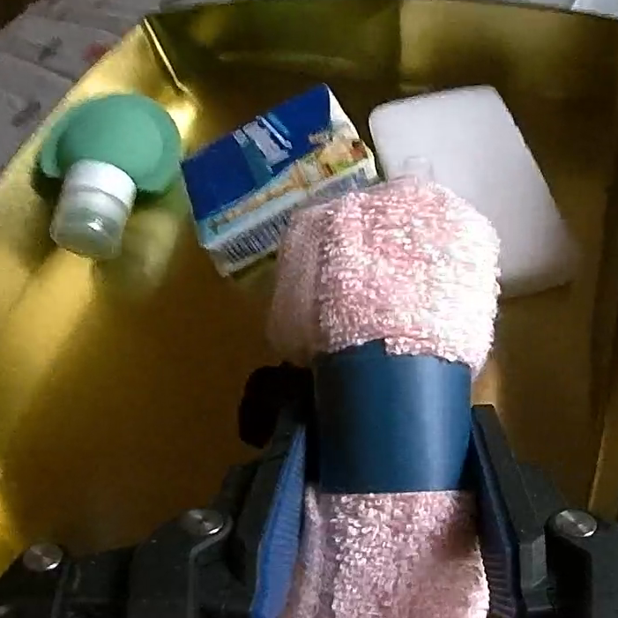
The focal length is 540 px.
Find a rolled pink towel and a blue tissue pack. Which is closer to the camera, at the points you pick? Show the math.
Rolled pink towel: pixel (390, 269), depth ≈ 11.2 cm
Blue tissue pack: pixel (275, 172), depth ≈ 20.3 cm
Compare the depths: 11.2 < 20.3
Answer: rolled pink towel
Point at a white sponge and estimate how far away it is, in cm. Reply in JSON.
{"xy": [469, 163], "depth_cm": 20.2}
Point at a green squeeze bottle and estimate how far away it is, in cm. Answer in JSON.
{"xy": [107, 163], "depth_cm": 22.7}
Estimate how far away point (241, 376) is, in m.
0.20
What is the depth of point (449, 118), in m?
0.21
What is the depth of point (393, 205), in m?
0.12
